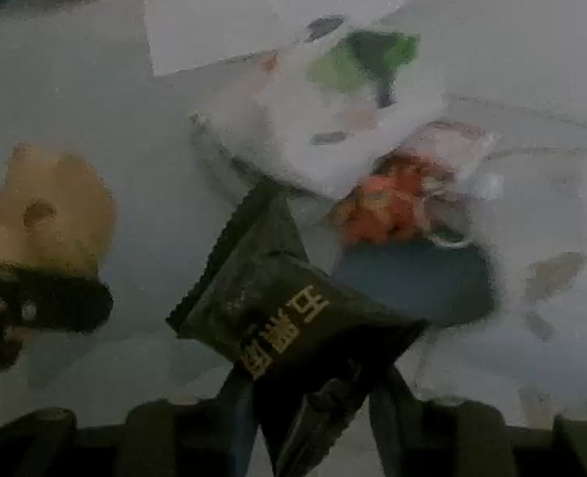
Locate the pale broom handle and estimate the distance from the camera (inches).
Pale broom handle not visible.
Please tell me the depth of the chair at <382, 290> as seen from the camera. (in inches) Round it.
Not in the image.
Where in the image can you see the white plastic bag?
<339, 103>
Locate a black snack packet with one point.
<295, 321>
